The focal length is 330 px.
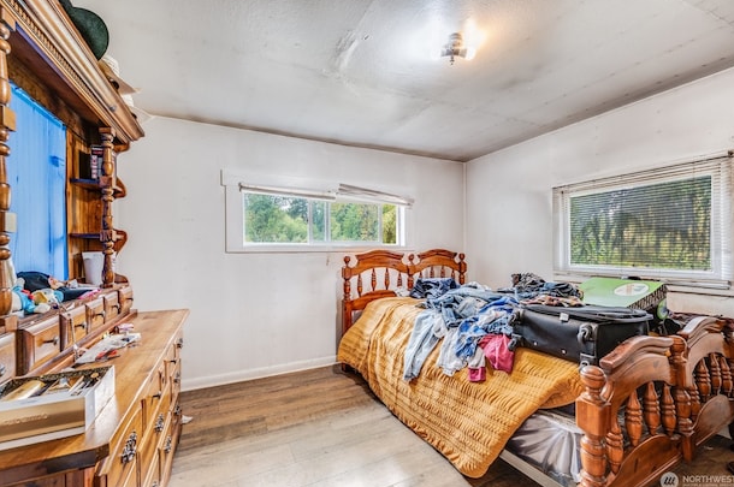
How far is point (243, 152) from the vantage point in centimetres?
307

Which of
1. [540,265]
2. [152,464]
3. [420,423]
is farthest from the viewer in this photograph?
[540,265]

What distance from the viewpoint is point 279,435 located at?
6.99 feet

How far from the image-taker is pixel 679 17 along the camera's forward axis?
1631 mm

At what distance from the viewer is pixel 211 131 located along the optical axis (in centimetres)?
294

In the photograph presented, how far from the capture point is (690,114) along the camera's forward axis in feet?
7.52

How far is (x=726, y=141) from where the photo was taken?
7.01 ft

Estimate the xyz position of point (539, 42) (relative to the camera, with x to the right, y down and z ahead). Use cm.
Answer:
(94, -109, 180)

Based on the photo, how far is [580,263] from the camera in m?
2.99

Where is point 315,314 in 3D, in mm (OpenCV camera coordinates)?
(-527, 732, 3375)

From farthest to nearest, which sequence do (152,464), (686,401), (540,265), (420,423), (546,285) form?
(540,265), (546,285), (420,423), (686,401), (152,464)

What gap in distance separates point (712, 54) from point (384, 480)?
307 cm

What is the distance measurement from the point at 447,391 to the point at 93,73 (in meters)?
2.29

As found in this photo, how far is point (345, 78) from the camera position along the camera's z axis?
7.16 feet

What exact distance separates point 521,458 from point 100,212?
272 cm

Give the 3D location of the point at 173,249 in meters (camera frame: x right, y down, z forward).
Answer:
(-1.66, 0.05, 2.82)

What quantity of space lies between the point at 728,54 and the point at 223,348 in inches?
163

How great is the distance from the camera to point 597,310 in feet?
5.18

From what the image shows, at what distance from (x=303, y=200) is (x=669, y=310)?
3.07 m

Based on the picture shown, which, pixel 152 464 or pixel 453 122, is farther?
pixel 453 122

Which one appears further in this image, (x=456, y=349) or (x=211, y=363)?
(x=211, y=363)

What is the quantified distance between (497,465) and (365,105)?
2578 mm
